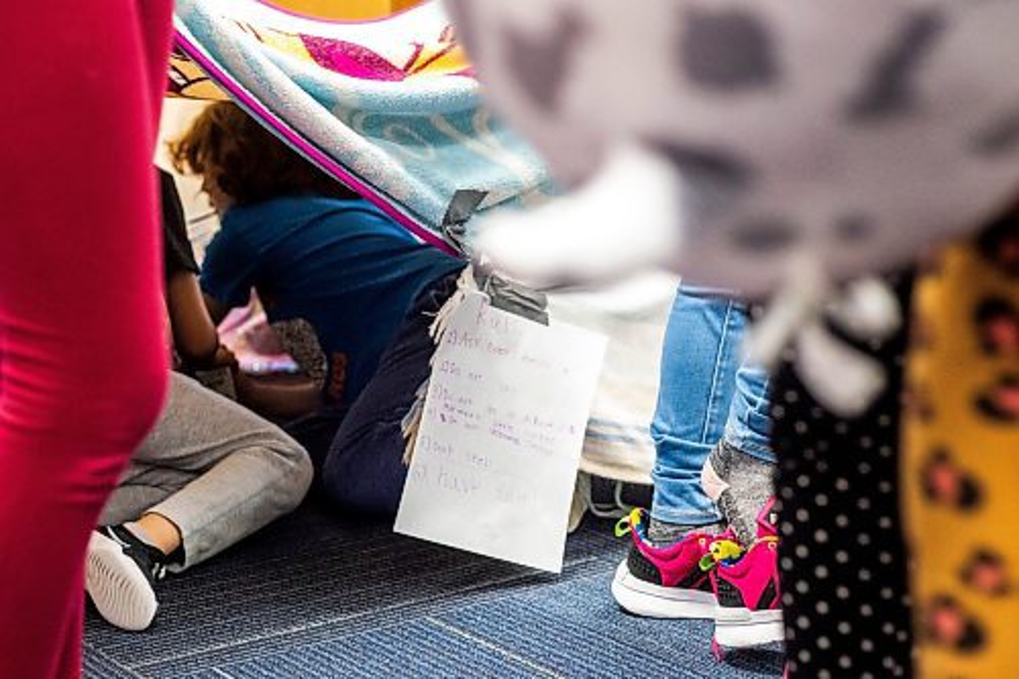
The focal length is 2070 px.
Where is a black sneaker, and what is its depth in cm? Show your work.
Location: (123, 578)
Opposite edges: (111, 527), (137, 631)
Apparent size = √((137 - 111)² + (631 - 527)²) = 107 px
Physical size ≈ 11.2 cm
Depth = focal length · physical size / apparent size = 2070 · 11.2 / 107 = 216.7 cm
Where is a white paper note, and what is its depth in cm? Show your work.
Location: (502, 437)
Opposite edges: (479, 553), (524, 321)
Apparent size = √((524 - 479)² + (553 - 321)²) = 236 px
Physical size ≈ 27.0 cm
Depth = focal length · physical size / apparent size = 2070 · 27.0 / 236 = 236.8 cm
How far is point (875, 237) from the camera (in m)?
1.118
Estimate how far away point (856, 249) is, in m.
1.119
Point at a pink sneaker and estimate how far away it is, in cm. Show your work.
Location: (751, 592)
Opposite edges: (740, 647), (769, 500)
Apparent size = √((769 - 740)² + (647 - 500)²) = 150 px
Physical size ≈ 14.9 cm
Depth = focal length · physical size / apparent size = 2070 · 14.9 / 150 = 205.6 cm
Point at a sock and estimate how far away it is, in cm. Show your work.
Location: (738, 488)
Opposite edges: (722, 441), (753, 541)
Apparent size = √((753 - 722)² + (541 - 441)²) = 105 px
Physical size ≈ 10.6 cm
Depth = focal length · physical size / apparent size = 2070 · 10.6 / 105 = 209.0 cm
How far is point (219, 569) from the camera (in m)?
2.355
